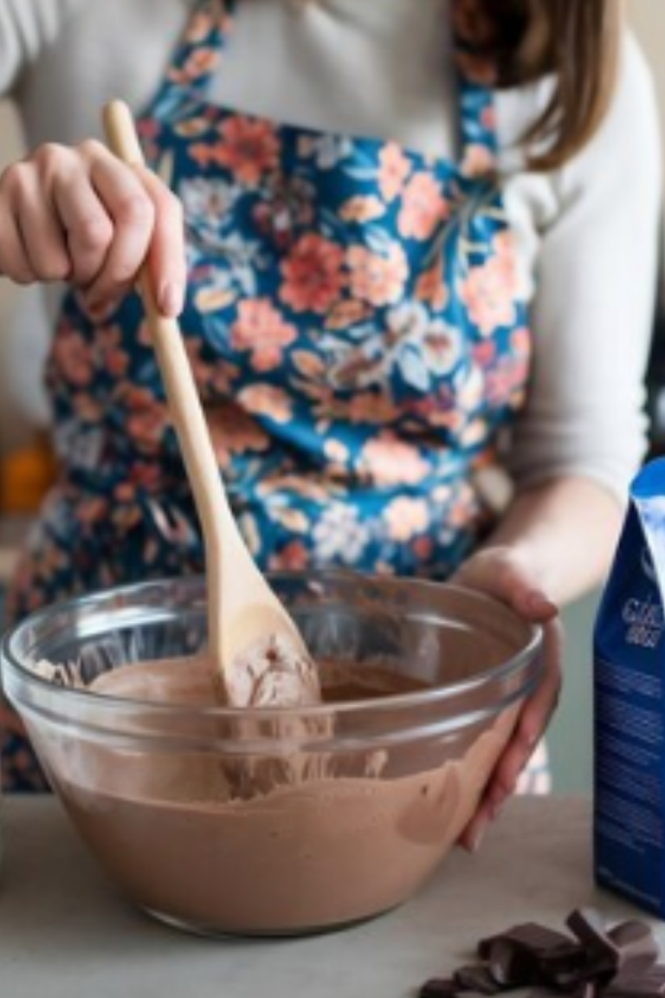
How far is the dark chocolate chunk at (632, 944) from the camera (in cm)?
110.0
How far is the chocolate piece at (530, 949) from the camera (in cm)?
109.5
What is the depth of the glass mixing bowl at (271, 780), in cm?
112.2
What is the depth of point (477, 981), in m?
1.089
